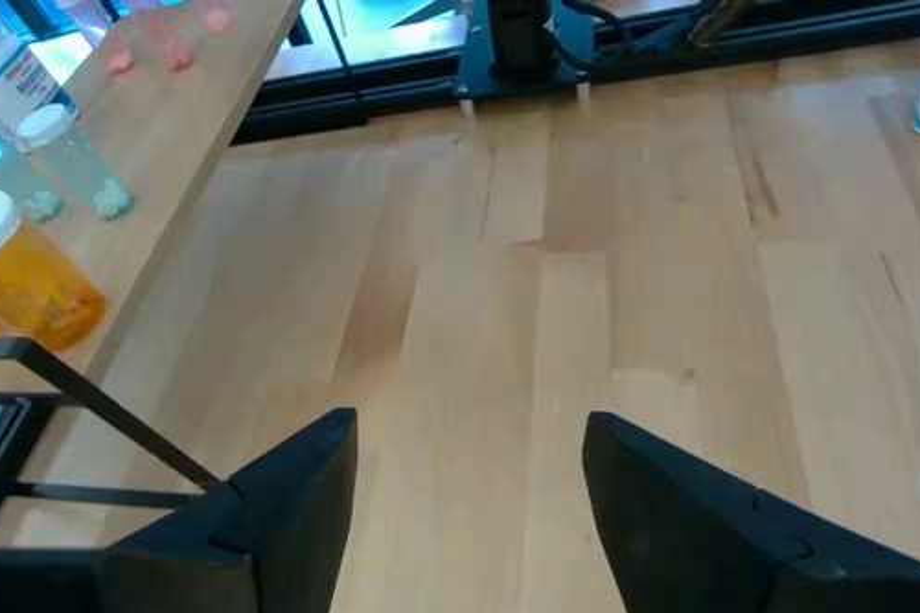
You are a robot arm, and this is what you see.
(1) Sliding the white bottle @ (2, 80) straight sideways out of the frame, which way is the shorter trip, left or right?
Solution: left
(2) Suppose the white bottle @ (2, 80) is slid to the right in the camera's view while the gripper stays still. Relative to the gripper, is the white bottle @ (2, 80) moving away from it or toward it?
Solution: toward it
